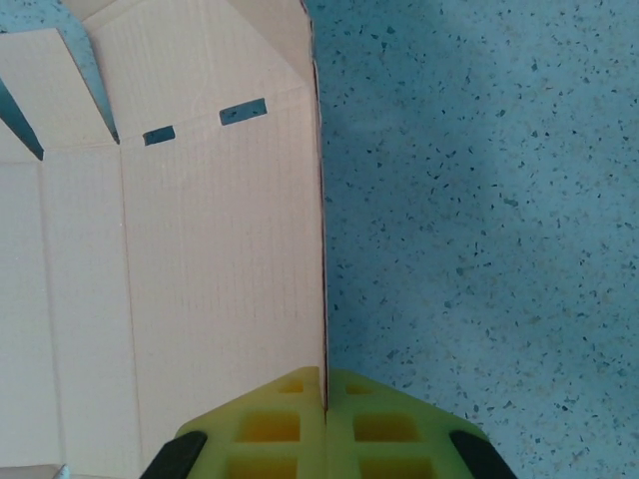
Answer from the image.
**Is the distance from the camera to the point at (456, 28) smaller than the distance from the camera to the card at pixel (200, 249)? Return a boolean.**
false

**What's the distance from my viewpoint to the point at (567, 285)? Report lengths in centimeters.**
19.3 centimeters

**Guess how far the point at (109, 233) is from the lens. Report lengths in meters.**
0.170 meters

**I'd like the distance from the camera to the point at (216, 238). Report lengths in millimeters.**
162 millimeters

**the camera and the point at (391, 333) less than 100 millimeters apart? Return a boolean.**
false

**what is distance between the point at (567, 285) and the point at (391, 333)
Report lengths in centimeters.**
9.2 centimeters

